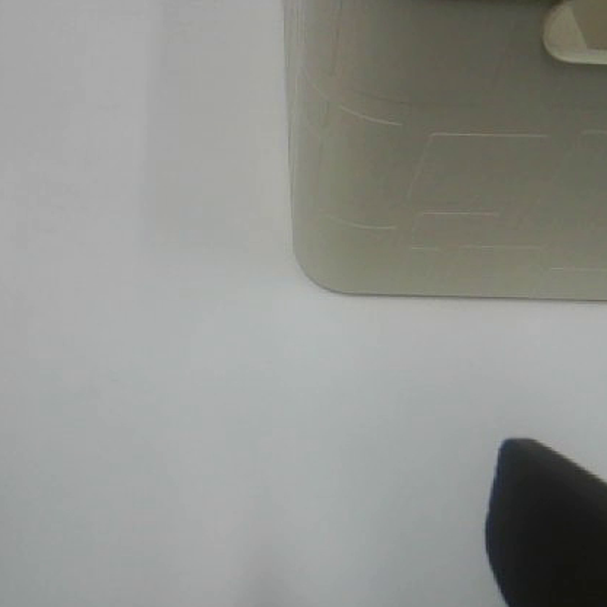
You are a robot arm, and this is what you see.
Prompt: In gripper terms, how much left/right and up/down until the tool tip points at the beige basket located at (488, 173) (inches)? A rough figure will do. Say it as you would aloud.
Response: right five inches, then up one inch

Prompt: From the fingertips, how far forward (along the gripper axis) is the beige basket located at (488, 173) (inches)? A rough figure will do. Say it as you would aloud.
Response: eight inches

